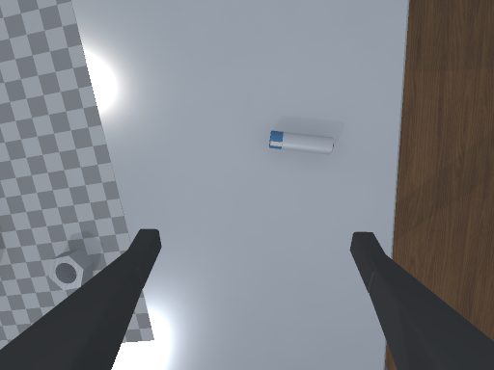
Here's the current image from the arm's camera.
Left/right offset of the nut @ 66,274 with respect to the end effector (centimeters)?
Left: 18cm
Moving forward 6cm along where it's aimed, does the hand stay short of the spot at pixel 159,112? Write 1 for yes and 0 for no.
1
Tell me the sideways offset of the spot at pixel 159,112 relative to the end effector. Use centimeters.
Left: 8cm
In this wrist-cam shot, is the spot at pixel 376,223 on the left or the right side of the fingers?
Right
